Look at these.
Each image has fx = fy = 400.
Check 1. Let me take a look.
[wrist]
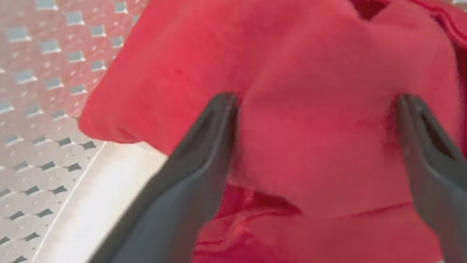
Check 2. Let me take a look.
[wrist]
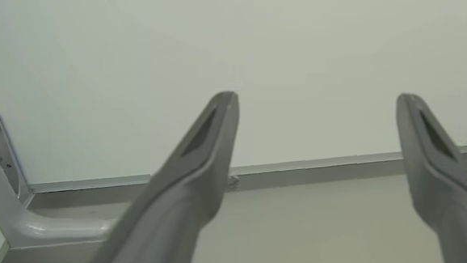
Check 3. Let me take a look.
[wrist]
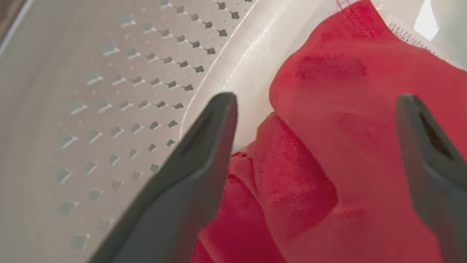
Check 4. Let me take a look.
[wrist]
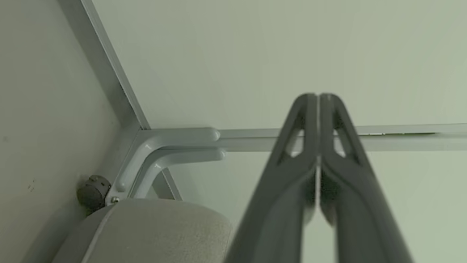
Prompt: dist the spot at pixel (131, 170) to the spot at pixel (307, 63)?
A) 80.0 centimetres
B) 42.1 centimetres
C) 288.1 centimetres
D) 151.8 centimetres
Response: B

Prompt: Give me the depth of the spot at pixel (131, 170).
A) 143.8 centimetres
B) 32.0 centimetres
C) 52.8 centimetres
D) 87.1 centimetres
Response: D

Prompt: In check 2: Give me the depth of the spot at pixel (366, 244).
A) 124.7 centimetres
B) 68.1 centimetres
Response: B

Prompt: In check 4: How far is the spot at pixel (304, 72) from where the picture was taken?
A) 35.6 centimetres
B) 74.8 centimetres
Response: B

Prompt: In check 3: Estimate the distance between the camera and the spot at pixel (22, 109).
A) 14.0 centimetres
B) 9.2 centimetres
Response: A

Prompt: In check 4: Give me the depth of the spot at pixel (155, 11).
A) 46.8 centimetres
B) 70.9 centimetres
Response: B

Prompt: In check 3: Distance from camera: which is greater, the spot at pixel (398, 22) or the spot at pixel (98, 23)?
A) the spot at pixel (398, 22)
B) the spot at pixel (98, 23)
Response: A

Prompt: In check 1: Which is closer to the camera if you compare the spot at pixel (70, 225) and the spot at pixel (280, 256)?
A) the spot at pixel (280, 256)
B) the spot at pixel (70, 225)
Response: A

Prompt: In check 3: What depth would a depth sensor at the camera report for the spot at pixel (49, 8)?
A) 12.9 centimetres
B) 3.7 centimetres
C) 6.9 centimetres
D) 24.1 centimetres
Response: A

